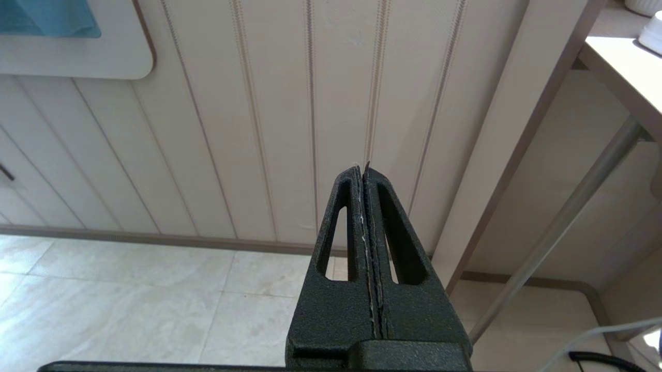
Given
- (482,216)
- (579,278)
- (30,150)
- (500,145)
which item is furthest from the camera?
(579,278)

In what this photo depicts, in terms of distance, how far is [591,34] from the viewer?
37.8 centimetres

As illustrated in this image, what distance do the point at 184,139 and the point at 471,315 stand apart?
84.7 cm

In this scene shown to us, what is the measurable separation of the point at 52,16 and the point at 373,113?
0.55 m

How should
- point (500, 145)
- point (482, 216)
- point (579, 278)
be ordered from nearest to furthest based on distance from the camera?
point (500, 145) → point (482, 216) → point (579, 278)

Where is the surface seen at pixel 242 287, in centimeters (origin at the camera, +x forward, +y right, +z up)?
(91.6, -24.0, -26.1)

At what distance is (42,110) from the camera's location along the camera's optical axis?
0.71 meters

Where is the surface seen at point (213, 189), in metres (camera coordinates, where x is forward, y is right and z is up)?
(0.843, -0.294, 0.003)

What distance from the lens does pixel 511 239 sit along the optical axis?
2.783 feet

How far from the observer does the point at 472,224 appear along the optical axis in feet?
2.08

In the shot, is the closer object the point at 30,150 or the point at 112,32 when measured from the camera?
the point at 112,32

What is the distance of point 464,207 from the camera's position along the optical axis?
0.71 metres

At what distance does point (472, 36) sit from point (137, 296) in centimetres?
98.9

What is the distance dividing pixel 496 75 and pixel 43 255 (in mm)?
1286

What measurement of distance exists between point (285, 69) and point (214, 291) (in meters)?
0.62

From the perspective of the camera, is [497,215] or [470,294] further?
[470,294]

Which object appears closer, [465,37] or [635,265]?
[465,37]

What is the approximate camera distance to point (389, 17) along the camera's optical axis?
53.7 centimetres

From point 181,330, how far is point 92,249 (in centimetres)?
41.6

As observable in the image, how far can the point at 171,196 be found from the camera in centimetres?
87.1

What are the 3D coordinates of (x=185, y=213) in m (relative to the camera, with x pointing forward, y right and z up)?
(0.915, -0.396, -0.060)

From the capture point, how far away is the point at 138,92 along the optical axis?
2.173ft

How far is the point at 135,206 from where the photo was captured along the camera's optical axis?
91.1 centimetres
